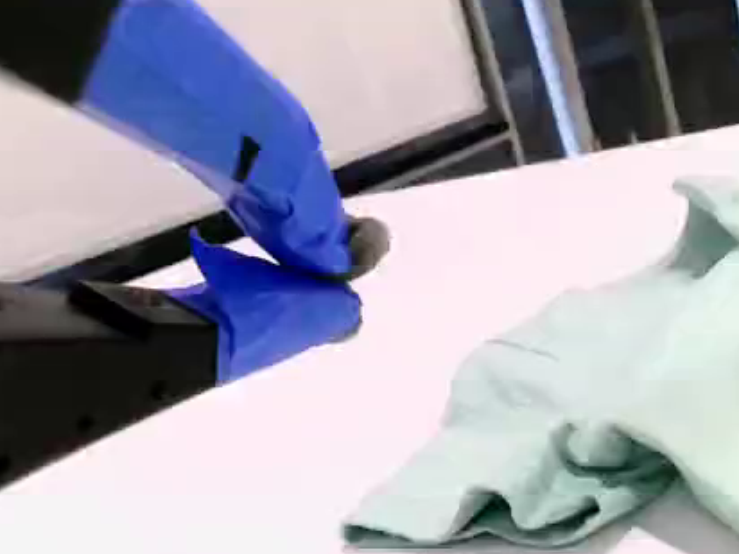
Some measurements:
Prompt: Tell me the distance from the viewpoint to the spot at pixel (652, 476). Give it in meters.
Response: About 0.123 meters.

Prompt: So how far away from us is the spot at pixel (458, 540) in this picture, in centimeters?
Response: About 13.0 centimeters.

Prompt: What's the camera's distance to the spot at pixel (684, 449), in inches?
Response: About 4.4 inches.

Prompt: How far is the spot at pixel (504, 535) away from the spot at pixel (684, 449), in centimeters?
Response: About 3.5 centimeters.

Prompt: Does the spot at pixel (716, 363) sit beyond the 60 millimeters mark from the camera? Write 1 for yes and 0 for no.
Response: 1

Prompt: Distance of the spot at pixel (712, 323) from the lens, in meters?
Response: About 0.146 meters.

